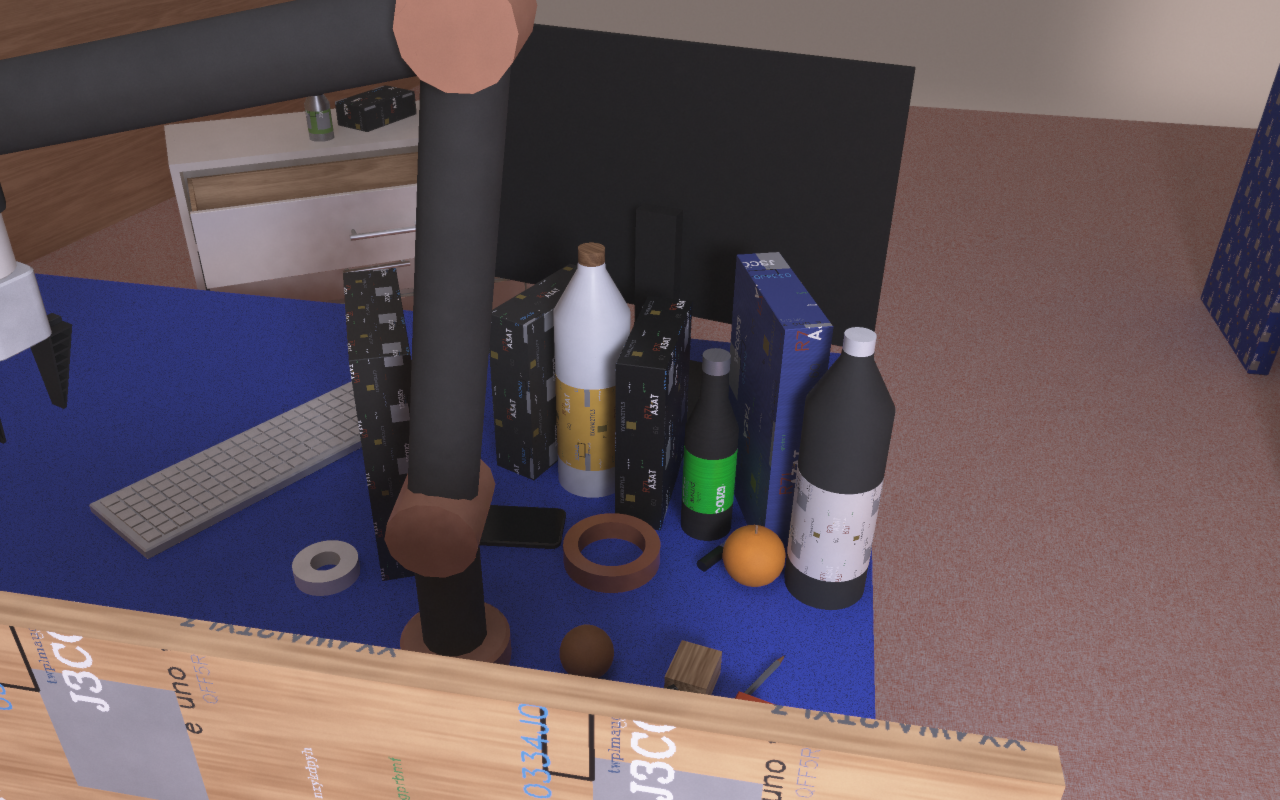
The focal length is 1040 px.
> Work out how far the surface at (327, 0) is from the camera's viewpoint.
0.70m
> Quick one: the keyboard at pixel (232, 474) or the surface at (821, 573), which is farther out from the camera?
the keyboard at pixel (232, 474)
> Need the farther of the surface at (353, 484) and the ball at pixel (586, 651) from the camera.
the surface at (353, 484)
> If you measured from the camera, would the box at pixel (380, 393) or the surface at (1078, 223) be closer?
the box at pixel (380, 393)
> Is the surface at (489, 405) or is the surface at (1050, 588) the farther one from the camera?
the surface at (1050, 588)
